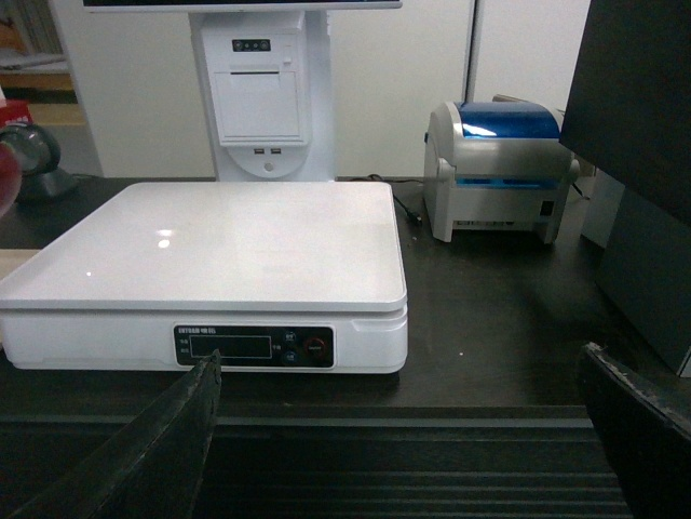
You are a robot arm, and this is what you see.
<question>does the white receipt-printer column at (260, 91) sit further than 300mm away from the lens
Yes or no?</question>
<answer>yes</answer>
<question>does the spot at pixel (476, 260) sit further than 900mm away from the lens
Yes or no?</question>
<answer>no</answer>
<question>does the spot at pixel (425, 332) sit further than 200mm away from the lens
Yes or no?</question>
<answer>yes</answer>
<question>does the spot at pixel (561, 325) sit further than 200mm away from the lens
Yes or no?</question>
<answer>yes</answer>
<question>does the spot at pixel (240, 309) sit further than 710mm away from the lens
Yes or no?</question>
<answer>no</answer>
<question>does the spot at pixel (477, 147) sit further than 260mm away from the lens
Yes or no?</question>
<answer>yes</answer>
